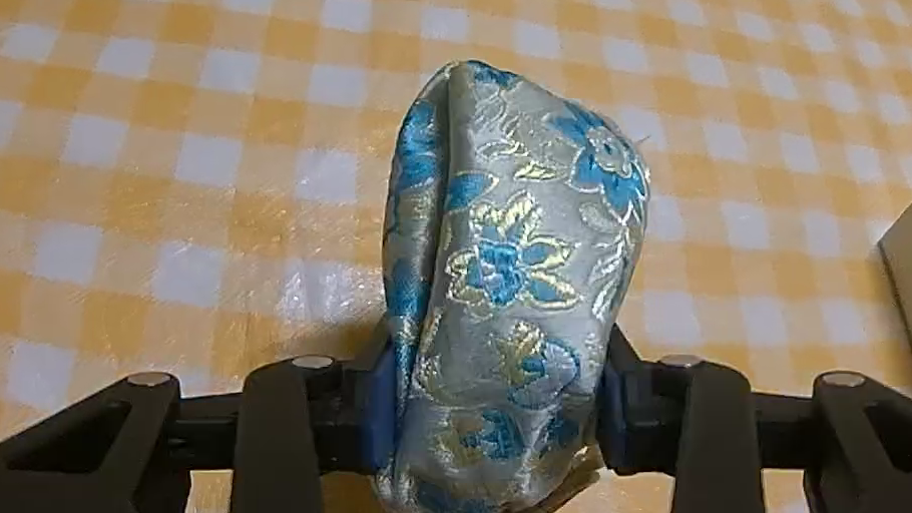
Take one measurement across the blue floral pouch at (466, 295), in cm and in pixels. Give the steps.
Actual size ≈ 3.9 cm
Opposite edges: (385, 281), (613, 321)
Size in pixels = √((613 − 385)² + (321 − 281)²) = 231 px
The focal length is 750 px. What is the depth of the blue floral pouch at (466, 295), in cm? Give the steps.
Depth = focal length × actual size / size in pixels = 750 × 3.9 / 231 = 12.7 cm
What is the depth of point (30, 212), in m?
0.196
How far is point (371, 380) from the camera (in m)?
0.108
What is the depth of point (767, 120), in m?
0.312
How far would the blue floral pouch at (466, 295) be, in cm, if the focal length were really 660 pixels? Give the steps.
Depth = focal length × actual size / size in pixels = 660 × 3.9 / 231 = 11.1 cm
